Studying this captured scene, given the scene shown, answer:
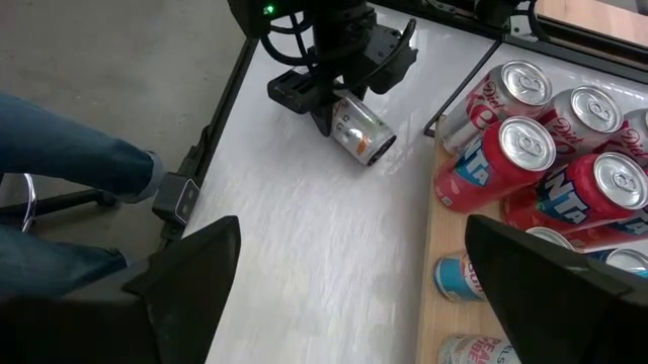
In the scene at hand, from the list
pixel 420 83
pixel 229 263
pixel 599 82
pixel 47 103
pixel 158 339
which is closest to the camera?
pixel 158 339

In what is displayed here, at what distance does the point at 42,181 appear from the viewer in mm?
1061

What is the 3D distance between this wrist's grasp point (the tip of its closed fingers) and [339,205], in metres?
0.30

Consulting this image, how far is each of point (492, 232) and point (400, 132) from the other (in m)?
0.38

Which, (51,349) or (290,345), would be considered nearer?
(51,349)

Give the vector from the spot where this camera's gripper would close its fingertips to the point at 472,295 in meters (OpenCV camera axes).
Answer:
(0.126, 0.084, 0.186)

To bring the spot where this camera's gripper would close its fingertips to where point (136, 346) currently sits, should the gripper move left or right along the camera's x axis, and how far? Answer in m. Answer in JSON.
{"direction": "left", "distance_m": 0.042}

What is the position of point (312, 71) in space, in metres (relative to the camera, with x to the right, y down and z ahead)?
(-0.009, -0.115, 0.339)

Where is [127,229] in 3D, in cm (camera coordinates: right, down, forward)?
(-63.3, 15.1, 106.5)

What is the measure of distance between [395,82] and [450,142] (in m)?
0.12

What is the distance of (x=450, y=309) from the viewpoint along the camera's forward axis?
1.122ft

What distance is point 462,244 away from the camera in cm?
36.9

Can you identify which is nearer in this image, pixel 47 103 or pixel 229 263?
pixel 229 263

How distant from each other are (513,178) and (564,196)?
6.4 cm

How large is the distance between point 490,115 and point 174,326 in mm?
340

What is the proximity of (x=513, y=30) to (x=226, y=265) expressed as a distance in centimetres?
63.6

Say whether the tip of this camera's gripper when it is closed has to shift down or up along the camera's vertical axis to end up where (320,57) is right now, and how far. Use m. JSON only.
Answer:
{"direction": "up", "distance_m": 0.145}

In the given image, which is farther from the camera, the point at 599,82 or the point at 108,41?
the point at 108,41

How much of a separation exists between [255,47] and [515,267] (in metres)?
0.47

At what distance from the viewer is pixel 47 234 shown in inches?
40.10

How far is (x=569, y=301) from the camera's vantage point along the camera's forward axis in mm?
71

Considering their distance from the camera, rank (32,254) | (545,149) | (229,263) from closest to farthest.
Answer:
(229,263), (545,149), (32,254)

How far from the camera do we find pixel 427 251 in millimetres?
366

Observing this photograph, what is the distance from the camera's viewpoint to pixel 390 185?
43.2 centimetres

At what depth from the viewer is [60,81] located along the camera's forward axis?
1.24m

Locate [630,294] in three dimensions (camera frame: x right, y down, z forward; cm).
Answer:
(6.1, 2.2, 6.4)

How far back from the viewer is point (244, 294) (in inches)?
14.09
